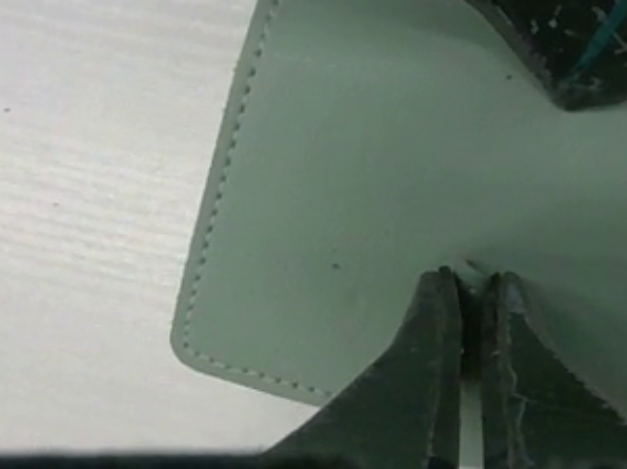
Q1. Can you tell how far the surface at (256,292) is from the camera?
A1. Roughly 16.0 centimeters from the viewpoint.

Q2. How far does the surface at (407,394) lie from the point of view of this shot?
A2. That's 9.4 centimeters.

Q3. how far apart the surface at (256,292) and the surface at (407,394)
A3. Best guess: 6.9 centimeters.

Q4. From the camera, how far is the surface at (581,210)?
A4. 14.6 centimeters.

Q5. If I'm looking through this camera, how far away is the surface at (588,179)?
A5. 14.5 centimeters, roughly.

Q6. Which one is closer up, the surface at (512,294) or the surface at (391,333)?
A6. Pretty sure it's the surface at (512,294).

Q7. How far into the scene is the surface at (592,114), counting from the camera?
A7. Close to 14.3 centimeters.

